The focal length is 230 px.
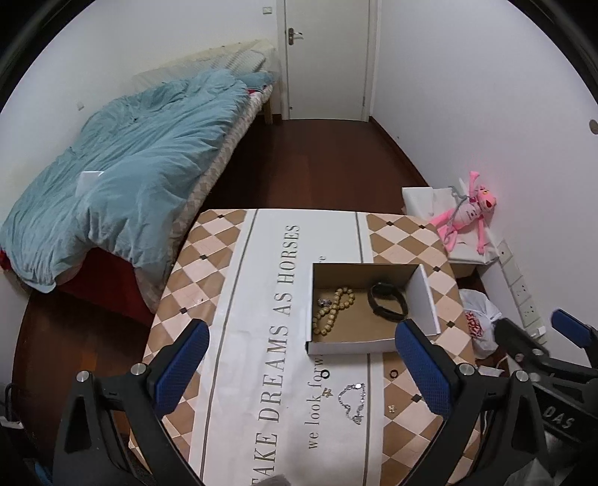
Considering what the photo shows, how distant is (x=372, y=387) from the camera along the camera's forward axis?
27.5cm

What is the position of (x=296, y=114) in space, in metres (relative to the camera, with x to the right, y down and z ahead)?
(-0.040, -1.462, 2.086)

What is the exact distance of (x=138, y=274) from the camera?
421mm

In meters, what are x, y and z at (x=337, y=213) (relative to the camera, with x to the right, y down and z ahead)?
(0.084, -0.091, 0.502)

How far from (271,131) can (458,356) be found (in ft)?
7.127

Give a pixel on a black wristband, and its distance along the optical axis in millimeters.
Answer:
(387, 307), 353 millimeters

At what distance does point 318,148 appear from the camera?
1.666m

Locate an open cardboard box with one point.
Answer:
(426,299)

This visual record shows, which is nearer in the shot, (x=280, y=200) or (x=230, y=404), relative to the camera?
(x=230, y=404)

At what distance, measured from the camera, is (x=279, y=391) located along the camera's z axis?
0.277 m

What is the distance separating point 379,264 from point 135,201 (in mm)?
471

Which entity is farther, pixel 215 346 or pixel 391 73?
pixel 391 73

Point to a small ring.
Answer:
(325,373)

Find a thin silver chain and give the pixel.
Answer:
(351,402)

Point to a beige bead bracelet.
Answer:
[332, 310]

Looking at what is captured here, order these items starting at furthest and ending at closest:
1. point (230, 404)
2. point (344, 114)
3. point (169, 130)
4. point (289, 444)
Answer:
point (344, 114) > point (169, 130) > point (230, 404) > point (289, 444)

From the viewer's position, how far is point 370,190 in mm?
1302

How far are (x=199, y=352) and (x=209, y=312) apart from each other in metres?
0.281

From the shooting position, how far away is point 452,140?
872mm

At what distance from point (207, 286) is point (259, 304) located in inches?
4.10

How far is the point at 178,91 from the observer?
1.239 meters

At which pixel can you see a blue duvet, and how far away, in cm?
[123, 180], 36.9 cm

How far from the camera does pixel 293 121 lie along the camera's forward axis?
6.883ft
